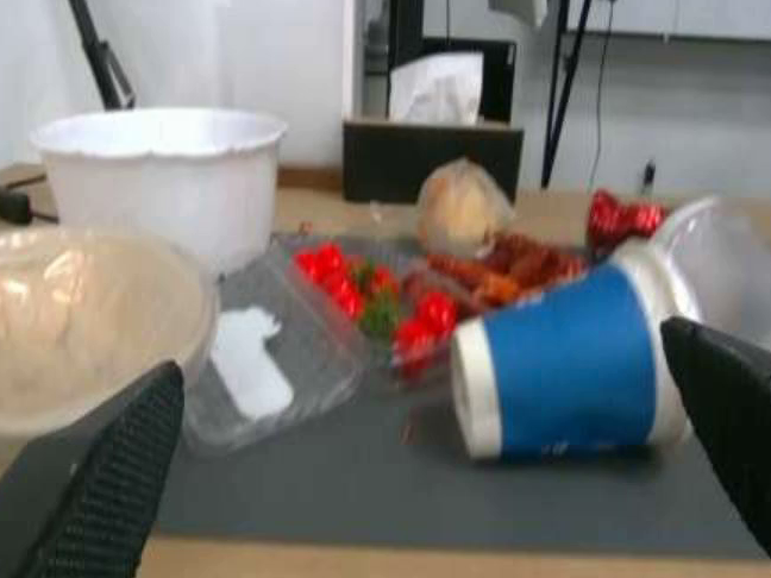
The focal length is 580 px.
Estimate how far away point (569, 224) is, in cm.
70.4
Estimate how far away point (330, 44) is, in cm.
74.6
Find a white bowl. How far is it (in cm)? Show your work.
Position in the image: (186, 175)
Edge pixels: (46, 166), (274, 199)
Span in the image = √((274 − 46)² + (199 − 166)²) = 230 px
Real span ≈ 18.4 cm
Depth = focal length × real span ÷ span in the image = 580 × 18.4 ÷ 230 = 46.4 cm
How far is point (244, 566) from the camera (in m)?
0.244
